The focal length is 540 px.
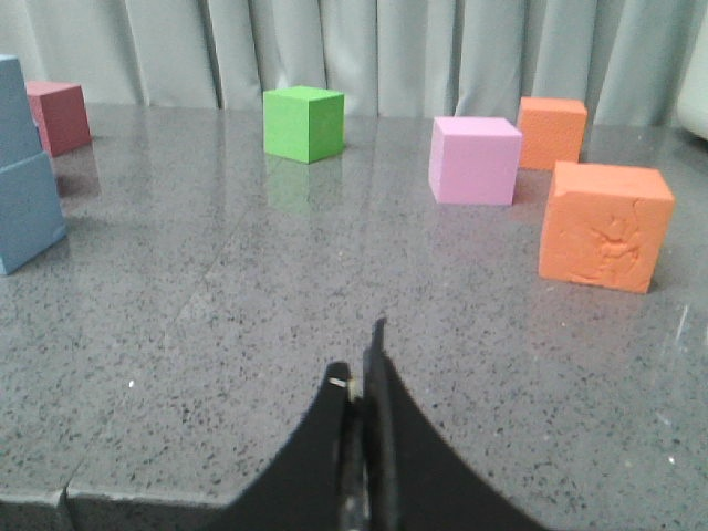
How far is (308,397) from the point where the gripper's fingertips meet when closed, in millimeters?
128

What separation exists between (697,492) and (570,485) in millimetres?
46

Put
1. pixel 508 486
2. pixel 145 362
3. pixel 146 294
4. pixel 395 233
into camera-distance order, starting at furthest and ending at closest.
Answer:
1. pixel 395 233
2. pixel 146 294
3. pixel 145 362
4. pixel 508 486

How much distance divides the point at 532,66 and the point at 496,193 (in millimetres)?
345

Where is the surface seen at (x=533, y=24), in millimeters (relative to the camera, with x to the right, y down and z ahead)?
(230, -285, 688)

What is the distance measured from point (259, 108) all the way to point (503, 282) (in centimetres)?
52.8

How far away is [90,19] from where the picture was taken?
725 mm

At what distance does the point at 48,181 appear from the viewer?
0.357 metres

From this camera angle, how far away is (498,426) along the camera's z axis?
22.6 centimetres

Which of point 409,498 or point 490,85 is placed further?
point 490,85

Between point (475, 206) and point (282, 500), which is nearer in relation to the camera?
point (282, 500)

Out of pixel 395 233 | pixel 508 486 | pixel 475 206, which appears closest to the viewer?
pixel 508 486

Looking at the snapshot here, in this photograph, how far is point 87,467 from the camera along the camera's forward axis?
0.203 m

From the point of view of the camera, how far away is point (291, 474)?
7.3cm

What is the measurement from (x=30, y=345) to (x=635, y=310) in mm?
320

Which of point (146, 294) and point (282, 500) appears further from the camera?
point (146, 294)

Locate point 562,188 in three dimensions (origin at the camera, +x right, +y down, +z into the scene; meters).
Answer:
(0.124, -0.037, 0.320)

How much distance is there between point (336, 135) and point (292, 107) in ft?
0.199

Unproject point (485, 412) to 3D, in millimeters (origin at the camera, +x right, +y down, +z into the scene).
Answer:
(57, 68, 233)

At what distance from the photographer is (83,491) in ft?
0.637

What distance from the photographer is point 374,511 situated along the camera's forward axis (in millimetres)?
91

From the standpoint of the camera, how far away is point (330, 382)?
10.1cm

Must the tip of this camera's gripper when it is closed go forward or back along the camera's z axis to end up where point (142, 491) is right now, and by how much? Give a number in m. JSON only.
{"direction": "forward", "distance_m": 0.078}

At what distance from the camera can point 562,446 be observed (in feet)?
0.713

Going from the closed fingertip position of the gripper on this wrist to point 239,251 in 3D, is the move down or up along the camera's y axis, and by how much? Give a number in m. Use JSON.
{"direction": "up", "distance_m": 0.033}

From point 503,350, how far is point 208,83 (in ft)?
2.020

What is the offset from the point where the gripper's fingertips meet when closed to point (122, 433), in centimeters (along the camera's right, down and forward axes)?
(-9.4, 4.0, 10.2)
